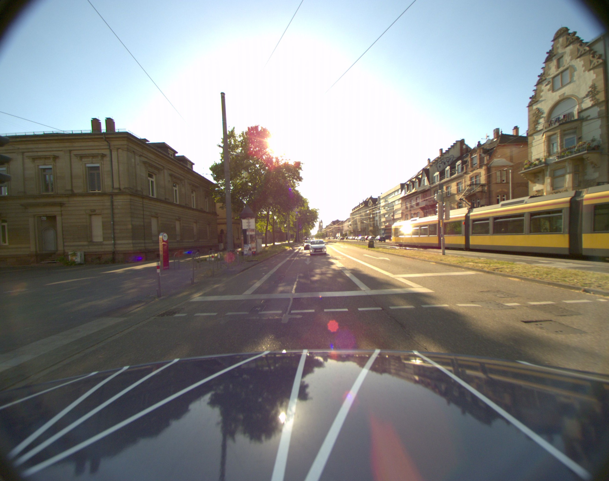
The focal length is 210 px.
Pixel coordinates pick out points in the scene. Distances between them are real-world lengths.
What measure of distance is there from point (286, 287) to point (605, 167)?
30532mm

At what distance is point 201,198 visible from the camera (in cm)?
2757

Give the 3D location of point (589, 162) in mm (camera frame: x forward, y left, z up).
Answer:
(19247, -25553, 7263)

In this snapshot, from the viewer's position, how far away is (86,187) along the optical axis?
16.5 m

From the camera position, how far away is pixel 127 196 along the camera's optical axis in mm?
16245

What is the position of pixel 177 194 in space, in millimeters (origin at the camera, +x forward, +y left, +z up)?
(22923, 13705, 5176)

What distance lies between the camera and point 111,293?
7.26 meters

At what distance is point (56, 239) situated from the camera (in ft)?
58.1

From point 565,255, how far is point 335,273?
11.0m

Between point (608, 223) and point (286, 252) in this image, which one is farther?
point (286, 252)

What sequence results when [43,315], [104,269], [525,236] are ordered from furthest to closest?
[104,269]
[525,236]
[43,315]

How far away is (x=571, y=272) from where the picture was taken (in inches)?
309

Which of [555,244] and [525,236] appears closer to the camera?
[555,244]

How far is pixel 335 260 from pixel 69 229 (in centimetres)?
2045

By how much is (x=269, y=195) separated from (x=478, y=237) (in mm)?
24545

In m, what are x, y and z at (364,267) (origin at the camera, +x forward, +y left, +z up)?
(11.31, -3.09, -1.31)

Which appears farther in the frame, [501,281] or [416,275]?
[416,275]

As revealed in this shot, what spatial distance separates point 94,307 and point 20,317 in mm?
1269

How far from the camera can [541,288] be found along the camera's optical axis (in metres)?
5.75

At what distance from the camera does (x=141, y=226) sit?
686 inches

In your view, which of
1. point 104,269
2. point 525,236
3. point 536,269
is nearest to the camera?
point 536,269

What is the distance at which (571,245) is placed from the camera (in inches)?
393

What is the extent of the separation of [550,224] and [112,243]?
2976cm
